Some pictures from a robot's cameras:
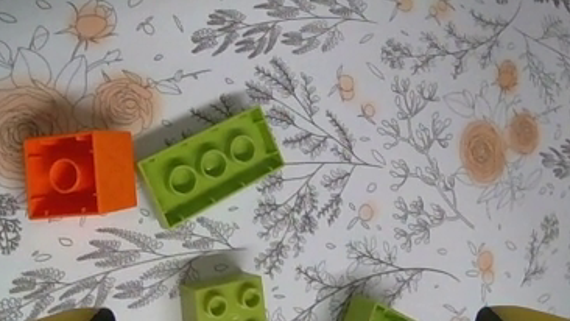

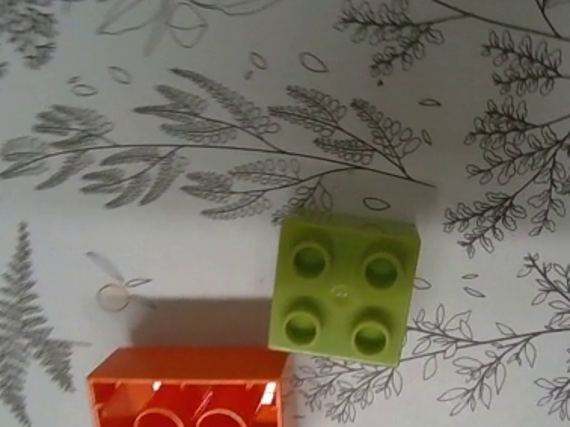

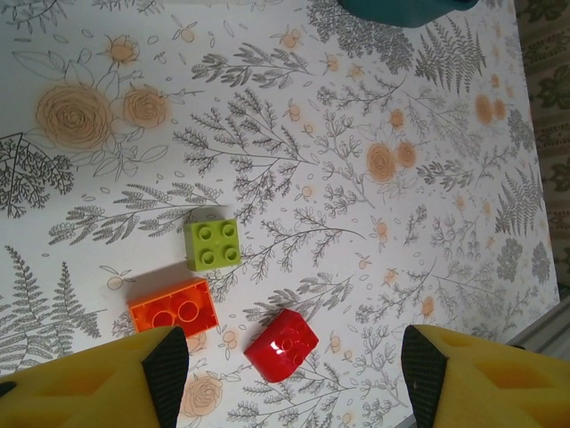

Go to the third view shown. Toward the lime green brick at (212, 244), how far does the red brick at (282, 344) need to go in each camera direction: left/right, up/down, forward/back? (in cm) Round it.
5 cm to the left; 7 cm up; 2 cm back
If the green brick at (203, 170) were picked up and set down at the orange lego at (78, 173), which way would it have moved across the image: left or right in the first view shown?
Left
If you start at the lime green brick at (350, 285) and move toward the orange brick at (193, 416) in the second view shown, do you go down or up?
Down
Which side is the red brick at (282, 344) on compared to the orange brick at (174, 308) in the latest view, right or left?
Right
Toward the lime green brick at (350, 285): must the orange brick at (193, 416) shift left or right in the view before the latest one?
Right
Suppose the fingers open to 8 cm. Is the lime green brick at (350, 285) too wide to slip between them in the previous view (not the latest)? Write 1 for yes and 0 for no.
0
